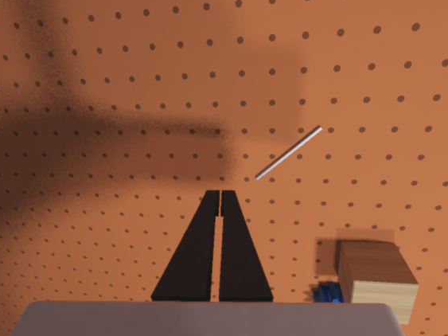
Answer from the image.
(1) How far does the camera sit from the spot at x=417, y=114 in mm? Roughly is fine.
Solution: 178
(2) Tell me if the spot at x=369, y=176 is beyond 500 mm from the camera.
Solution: no
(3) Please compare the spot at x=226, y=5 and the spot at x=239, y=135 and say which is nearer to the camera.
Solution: spot at x=226, y=5
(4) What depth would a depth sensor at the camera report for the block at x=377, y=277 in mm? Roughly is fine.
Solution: 198
